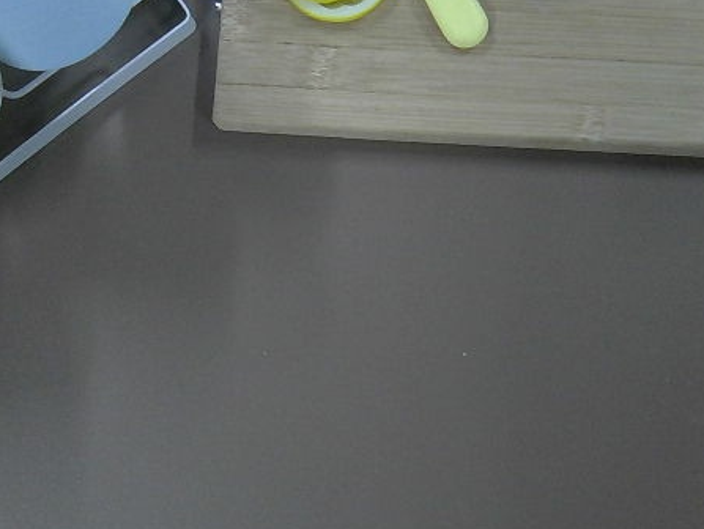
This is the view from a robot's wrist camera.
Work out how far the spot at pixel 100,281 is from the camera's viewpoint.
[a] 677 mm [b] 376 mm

[b] 376 mm

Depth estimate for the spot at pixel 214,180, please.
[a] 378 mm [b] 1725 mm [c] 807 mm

[a] 378 mm

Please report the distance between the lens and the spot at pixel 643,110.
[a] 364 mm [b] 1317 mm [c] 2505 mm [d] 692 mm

[a] 364 mm

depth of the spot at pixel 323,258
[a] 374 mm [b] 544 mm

[a] 374 mm

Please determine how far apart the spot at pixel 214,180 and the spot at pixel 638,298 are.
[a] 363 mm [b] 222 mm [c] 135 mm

[b] 222 mm

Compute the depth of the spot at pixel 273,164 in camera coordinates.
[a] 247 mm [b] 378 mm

[b] 378 mm

